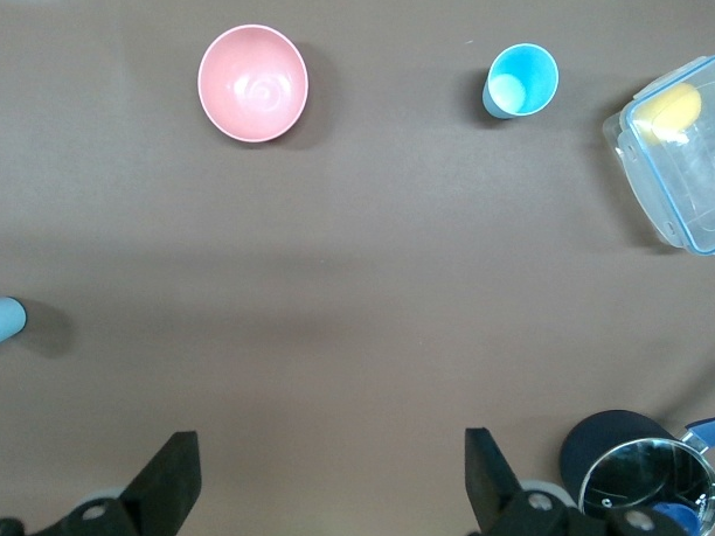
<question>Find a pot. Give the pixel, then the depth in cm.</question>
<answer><624, 477>, 58.6cm</answer>
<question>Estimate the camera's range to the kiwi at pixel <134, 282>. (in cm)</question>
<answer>not in view</answer>
